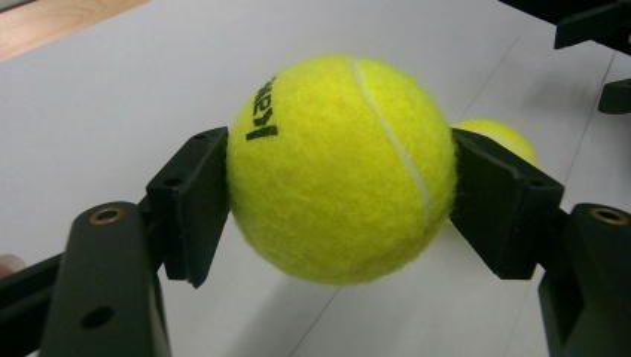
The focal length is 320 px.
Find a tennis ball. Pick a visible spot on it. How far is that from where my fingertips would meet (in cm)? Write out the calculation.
Where the fingertips would meet: at (329, 164), depth ≈ 10.8 cm
Tennis ball: at (343, 158), depth ≈ 7.7 cm
Ahead = object depth − fingertip depth = 7.7 − 10.8 = -3.1 cm
Right of the fingertips ≈ 0.2 cm
Down from the fingertips ≈ 0.0 cm
Total distance = √(ahead² + right² + down²) = √((-3.1)² + 0.2² + 0.0²) = 3.1 cm
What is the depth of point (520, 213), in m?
0.077
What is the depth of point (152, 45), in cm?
27.7
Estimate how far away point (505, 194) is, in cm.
8.1
